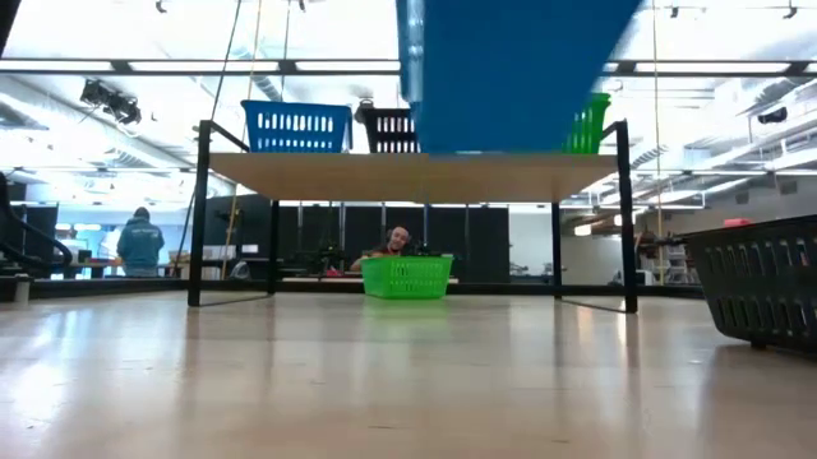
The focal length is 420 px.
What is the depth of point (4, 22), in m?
0.338
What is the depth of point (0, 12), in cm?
33.3
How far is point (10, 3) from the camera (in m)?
0.333
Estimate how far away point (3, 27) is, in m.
0.339
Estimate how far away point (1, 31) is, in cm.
34.0
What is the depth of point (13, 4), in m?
0.335
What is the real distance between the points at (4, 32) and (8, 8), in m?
0.020
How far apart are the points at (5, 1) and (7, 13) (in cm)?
0.9
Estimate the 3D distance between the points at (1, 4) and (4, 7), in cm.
0.2
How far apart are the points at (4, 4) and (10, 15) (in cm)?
0.9
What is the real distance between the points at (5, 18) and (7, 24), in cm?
0.5
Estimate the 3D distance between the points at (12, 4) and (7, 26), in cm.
1.8
